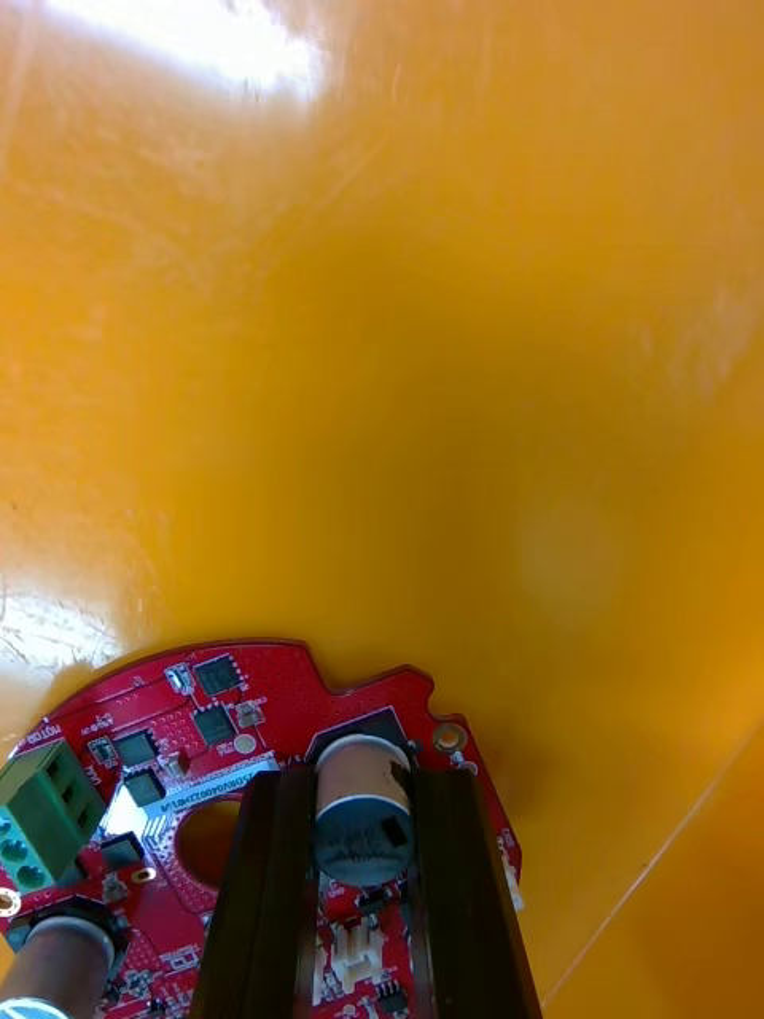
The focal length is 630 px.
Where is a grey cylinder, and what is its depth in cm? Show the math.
Location: (358, 796)
Opposite edges: (315, 811), (409, 811)
Apparent span = 409 − 315 = 94 px
Actual span ≈ 1.4 cm
Depth = focal length × actual span / apparent span = 630 × 1.4 / 94 = 9.4 cm
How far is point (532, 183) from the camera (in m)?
0.081
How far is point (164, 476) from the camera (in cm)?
9.1
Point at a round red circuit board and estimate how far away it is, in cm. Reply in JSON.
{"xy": [239, 715], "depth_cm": 10.2}
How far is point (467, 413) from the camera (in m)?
0.092
